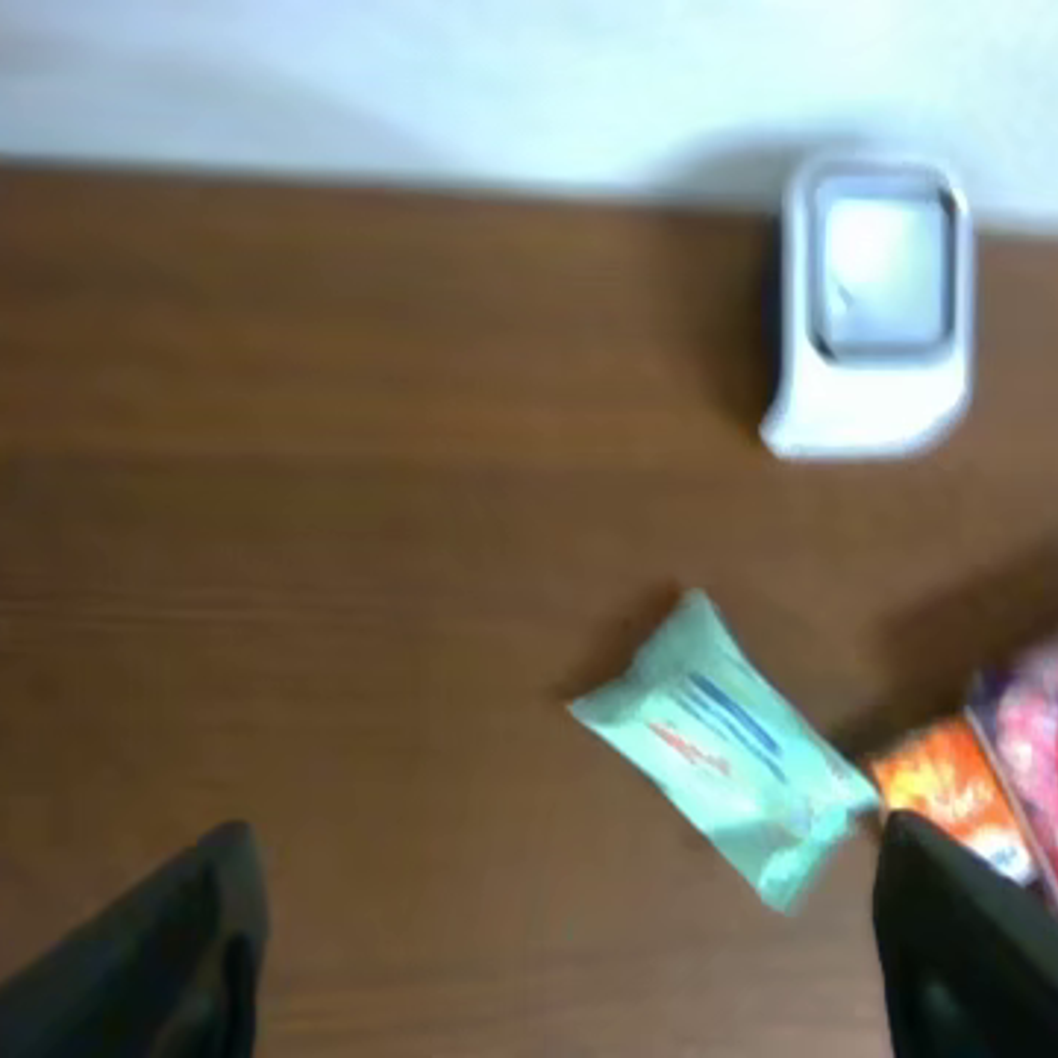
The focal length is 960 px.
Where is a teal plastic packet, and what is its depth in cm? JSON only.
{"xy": [686, 715], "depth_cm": 41.2}
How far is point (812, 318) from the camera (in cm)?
43.8
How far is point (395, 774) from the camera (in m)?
0.433
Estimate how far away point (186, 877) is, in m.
0.079
